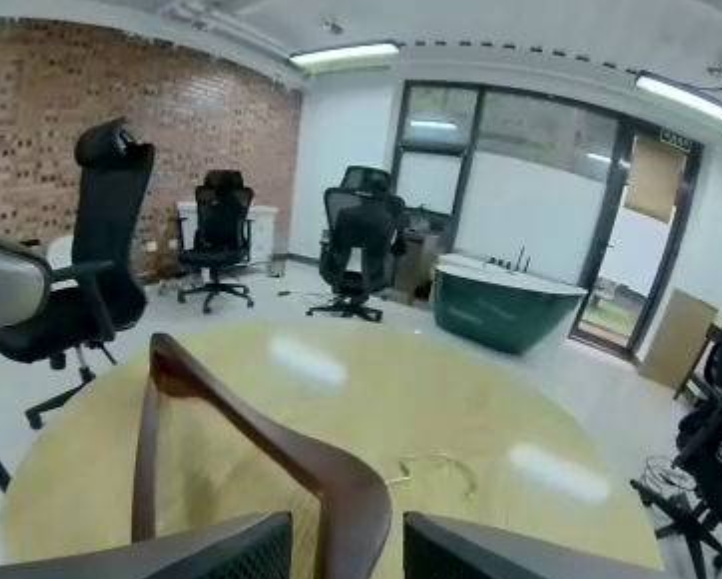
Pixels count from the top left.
> distance camera point [559, 232]
[metres] Round it. Answer in JSON.
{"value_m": 5.8}
> What's the depth of point [579, 398] in this frame, in metres? Round it. Answer in JSON.
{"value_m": 3.5}
> Give the depth of point [391, 244] relative to the camera. [metres] Round it. Answer in JSON.
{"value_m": 3.8}
> Of point [367, 158] and point [607, 252], which lies nearer to the camera? Answer in JSON.
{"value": "point [607, 252]"}
> What distance is point [463, 214] from the camera at, in metres? Round it. Answer in JSON.
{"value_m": 6.7}
> Work out how far point [367, 138] is from the camera's viewpoint. [metres] Round it. Answer in JSON.
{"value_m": 7.1}
> From point [579, 398], how far is point [367, 138], in metres? Round it. Answer in JSON.
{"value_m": 6.8}
